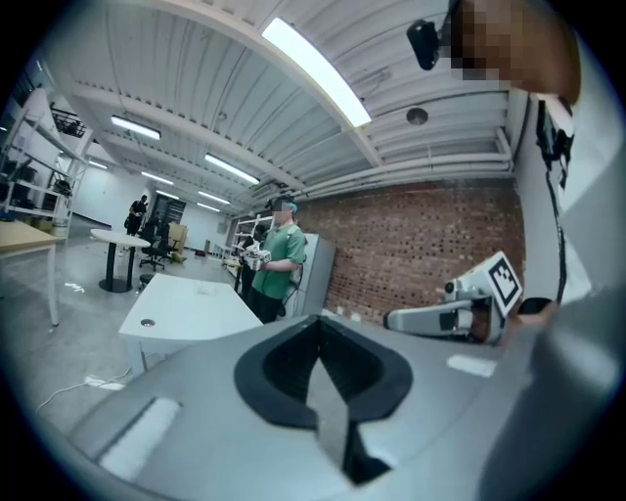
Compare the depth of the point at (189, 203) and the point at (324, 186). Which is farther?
the point at (189, 203)
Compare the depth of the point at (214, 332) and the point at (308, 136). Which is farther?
the point at (308, 136)
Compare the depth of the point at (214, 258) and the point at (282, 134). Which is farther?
the point at (214, 258)
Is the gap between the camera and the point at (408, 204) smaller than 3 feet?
no
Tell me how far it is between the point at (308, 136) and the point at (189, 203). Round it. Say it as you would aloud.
seventeen feet
